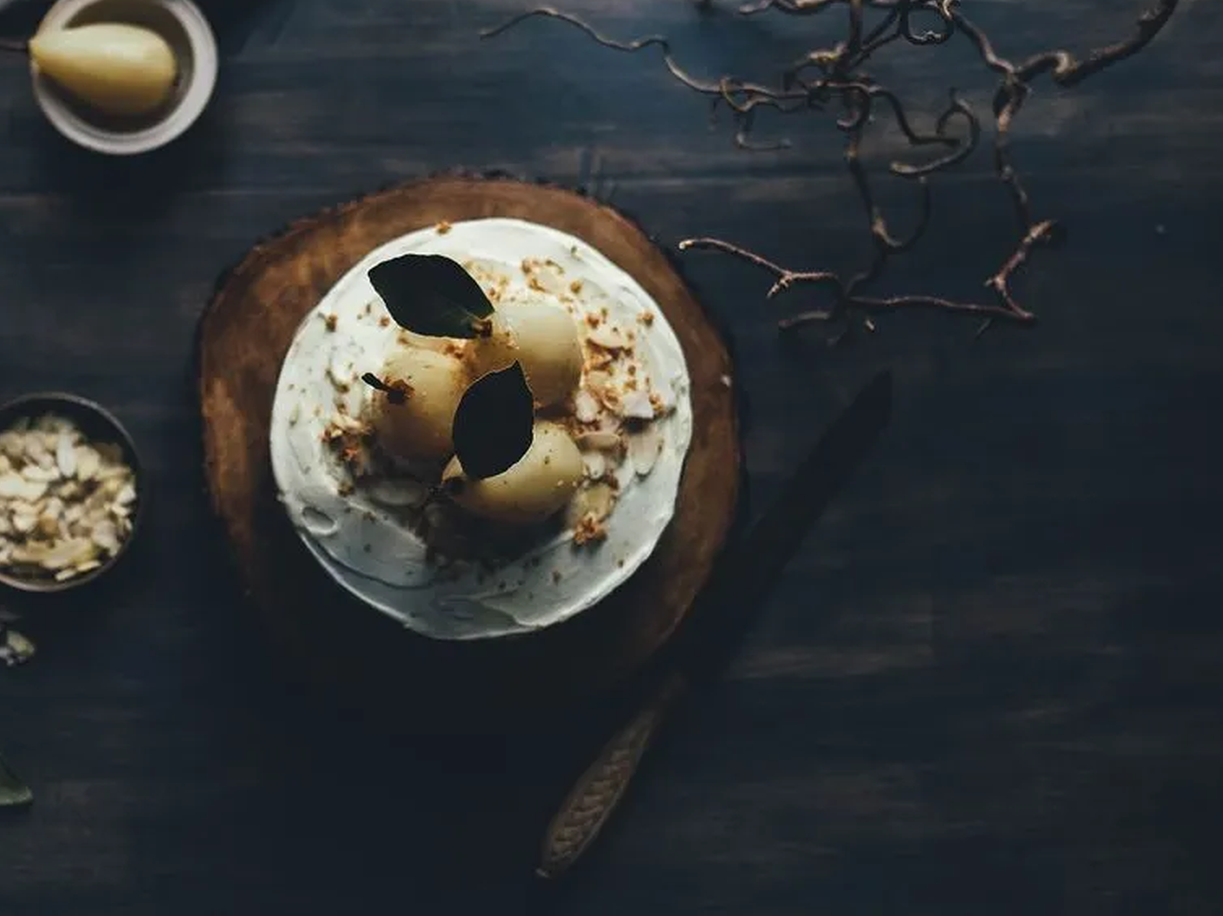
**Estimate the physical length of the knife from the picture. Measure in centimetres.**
27.9

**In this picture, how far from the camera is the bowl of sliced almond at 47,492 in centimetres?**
105.3

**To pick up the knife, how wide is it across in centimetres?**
2.5

